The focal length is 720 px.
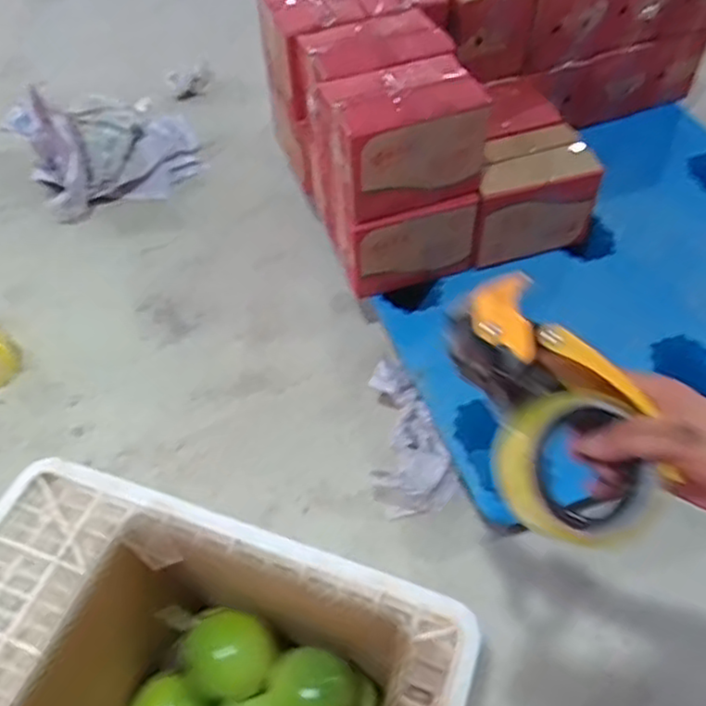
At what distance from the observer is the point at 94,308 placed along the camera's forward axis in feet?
5.648

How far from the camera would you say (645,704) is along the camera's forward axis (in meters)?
1.134

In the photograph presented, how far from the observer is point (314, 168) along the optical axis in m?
1.528

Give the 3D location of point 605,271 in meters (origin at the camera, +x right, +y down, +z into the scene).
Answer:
(0.539, -0.175, 1.531)

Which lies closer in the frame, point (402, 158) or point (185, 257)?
point (402, 158)

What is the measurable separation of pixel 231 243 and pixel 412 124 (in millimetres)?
852

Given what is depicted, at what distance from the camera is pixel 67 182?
181.6 cm

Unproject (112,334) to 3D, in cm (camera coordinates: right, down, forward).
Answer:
(-55.8, -4.2, 166.6)

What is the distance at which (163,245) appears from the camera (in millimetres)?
1880

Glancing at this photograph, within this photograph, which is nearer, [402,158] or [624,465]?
[624,465]

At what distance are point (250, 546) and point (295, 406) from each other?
0.771m

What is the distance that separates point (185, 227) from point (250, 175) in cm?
29.6

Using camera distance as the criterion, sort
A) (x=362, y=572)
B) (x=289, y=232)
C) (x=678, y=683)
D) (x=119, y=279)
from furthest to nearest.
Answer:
(x=289, y=232) > (x=119, y=279) > (x=678, y=683) > (x=362, y=572)

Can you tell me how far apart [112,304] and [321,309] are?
0.523 metres

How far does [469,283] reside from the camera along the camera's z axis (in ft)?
4.957

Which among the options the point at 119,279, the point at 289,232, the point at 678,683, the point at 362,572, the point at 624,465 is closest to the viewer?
the point at 624,465

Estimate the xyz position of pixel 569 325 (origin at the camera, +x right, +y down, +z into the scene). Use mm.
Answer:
(472, -60, 1565)

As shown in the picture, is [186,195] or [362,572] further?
[186,195]

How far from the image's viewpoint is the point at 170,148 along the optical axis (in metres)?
1.964

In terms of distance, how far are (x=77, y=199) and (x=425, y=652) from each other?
1.543 m

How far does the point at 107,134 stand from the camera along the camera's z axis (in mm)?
1865

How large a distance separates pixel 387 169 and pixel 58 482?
78.2 cm

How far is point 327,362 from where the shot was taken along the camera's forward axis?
5.027ft
